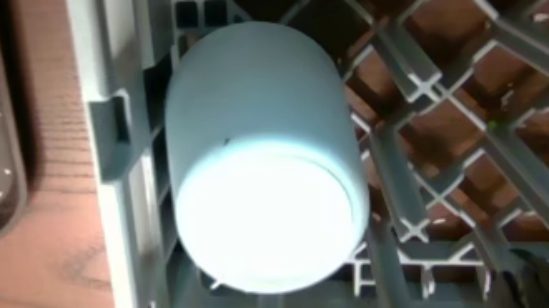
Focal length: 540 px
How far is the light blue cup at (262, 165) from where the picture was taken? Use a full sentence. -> The z-distance from the camera to the light blue cup at (262, 165) is 0.149 m.
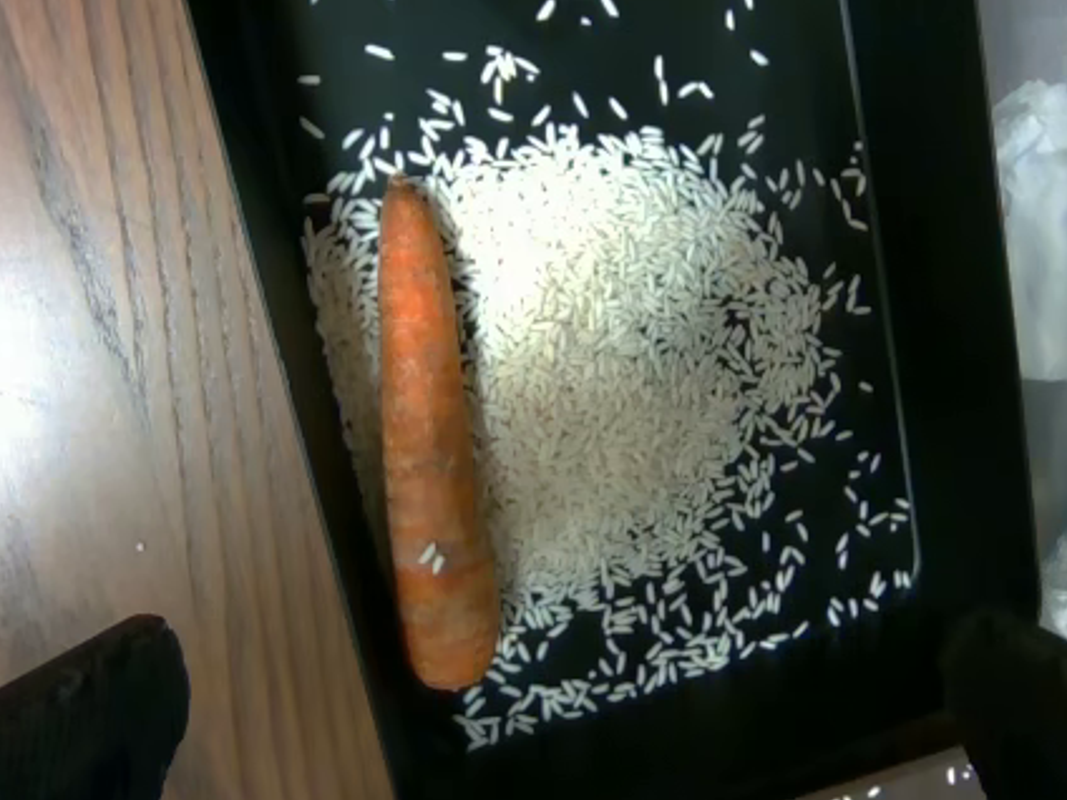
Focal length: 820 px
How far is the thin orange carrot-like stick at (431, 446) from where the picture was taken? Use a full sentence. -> The z-distance from the camera to the thin orange carrot-like stick at (431, 446) is 0.203 m.
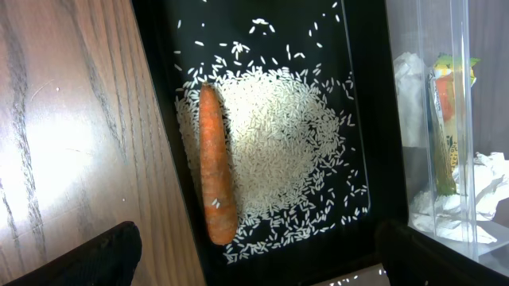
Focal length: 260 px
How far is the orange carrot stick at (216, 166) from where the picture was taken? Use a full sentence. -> The z-distance from the camera to the orange carrot stick at (216, 166) is 0.203 m.
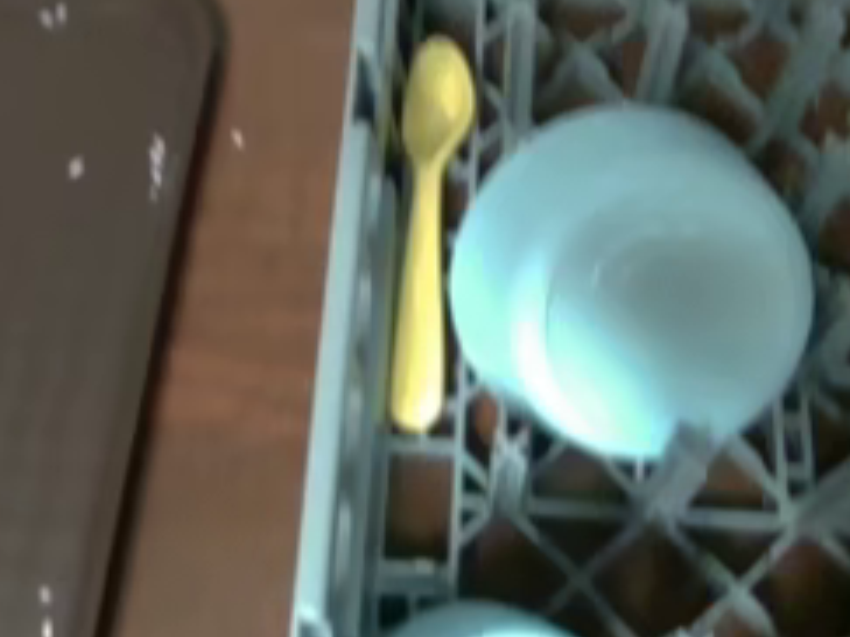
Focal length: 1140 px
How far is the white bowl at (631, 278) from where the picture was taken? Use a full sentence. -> The z-distance from the camera to the white bowl at (631, 278) is 0.344 m.
